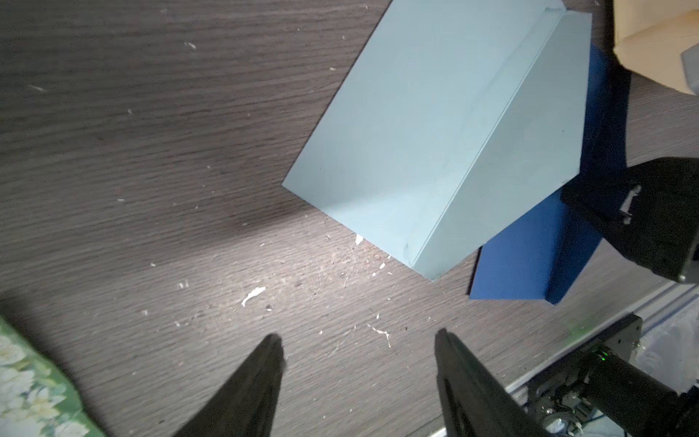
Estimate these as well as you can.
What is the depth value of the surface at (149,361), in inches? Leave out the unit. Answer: 5.2
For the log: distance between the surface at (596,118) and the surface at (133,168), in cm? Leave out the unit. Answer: 33.0
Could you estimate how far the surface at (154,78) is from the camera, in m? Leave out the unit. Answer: 0.107
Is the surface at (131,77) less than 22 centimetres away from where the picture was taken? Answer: yes
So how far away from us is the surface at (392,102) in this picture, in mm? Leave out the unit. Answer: 147
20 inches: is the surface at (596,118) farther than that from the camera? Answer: no
